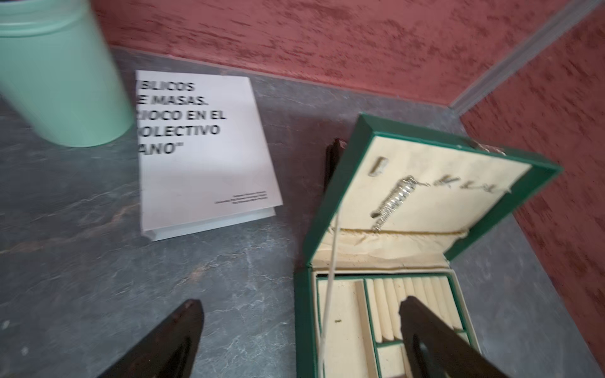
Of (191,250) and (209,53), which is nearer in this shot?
(191,250)

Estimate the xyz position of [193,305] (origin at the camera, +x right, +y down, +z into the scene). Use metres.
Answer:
(-0.045, 0.047, 0.091)

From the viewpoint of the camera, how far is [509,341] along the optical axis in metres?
0.37

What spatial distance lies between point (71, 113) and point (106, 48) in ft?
0.25

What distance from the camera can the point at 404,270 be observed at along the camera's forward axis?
0.28m

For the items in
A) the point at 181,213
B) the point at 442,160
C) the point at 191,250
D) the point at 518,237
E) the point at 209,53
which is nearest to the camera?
the point at 442,160

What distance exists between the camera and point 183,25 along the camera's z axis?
364 mm

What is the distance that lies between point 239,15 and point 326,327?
1.499 feet

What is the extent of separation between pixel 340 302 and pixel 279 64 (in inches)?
17.42

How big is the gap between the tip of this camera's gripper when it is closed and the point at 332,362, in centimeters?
16.9

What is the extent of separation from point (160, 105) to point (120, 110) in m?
0.05

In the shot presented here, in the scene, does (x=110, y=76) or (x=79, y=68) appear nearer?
(x=79, y=68)

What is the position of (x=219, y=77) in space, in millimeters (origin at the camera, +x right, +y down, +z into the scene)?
(-128, -164, 336)

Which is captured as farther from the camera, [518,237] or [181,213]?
[518,237]

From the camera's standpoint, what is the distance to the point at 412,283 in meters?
0.28

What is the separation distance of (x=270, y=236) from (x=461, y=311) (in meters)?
0.28

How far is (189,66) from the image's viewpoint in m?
0.38

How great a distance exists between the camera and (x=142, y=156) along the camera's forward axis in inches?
9.79

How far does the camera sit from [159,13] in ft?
1.13

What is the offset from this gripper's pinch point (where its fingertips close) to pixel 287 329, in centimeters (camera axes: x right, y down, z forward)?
(-1.6, 11.3, 16.6)

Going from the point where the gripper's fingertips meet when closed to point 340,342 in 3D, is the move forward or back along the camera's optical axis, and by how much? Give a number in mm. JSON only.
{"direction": "forward", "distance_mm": 130}

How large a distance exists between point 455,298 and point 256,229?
0.29m

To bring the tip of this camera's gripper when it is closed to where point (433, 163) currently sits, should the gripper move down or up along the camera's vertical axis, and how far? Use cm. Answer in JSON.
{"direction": "up", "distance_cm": 7.2}

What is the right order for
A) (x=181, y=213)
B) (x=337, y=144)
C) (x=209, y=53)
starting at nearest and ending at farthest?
(x=181, y=213) < (x=337, y=144) < (x=209, y=53)

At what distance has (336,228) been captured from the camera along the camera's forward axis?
0.648ft

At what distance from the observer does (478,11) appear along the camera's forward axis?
0.45m

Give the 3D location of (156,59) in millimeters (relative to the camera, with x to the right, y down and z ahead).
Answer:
(-248, -206, 365)
